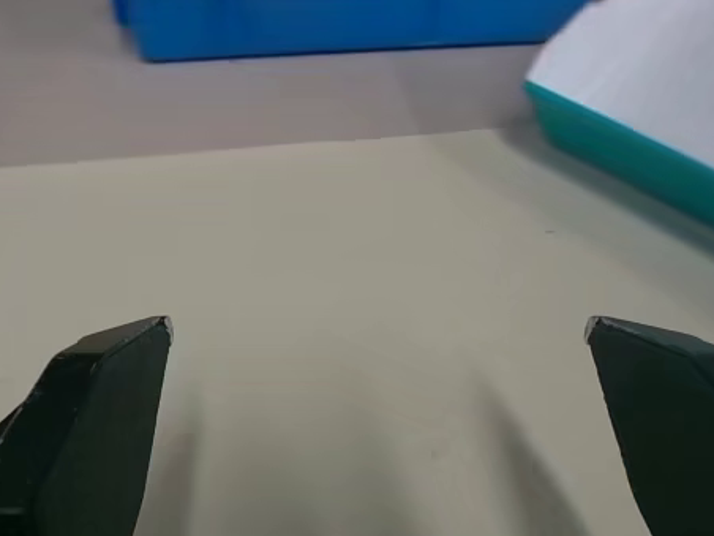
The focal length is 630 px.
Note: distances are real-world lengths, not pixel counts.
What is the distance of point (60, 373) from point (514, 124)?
267 mm

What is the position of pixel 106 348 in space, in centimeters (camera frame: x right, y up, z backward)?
(-3.2, -1.0, -7.8)

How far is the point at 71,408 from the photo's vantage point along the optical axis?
67mm

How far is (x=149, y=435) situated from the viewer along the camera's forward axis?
9.0cm

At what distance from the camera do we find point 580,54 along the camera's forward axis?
27.8cm

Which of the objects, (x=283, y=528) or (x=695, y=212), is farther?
(x=695, y=212)

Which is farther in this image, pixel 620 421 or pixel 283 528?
pixel 283 528

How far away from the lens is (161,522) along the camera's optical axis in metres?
0.12

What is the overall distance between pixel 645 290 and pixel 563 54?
0.408 ft

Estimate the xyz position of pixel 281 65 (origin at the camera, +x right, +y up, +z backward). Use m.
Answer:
(-0.042, 0.112, -0.350)

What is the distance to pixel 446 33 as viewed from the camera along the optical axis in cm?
36.7

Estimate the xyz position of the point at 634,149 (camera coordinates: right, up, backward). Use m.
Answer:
(0.105, 0.045, -0.244)

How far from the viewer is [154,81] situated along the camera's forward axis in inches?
12.88

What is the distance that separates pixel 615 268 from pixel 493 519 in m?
0.11

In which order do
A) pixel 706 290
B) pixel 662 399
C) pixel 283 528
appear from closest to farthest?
1. pixel 662 399
2. pixel 283 528
3. pixel 706 290

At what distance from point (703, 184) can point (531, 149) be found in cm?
7.4

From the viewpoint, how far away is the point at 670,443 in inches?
3.15

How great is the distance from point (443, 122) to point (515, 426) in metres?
0.18

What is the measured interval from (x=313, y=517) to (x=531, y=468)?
5.2 centimetres

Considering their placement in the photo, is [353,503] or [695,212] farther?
[695,212]

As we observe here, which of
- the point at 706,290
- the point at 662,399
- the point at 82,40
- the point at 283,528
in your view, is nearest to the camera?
the point at 662,399

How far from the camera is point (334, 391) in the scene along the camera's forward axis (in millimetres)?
156

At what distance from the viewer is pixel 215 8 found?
12.38 inches
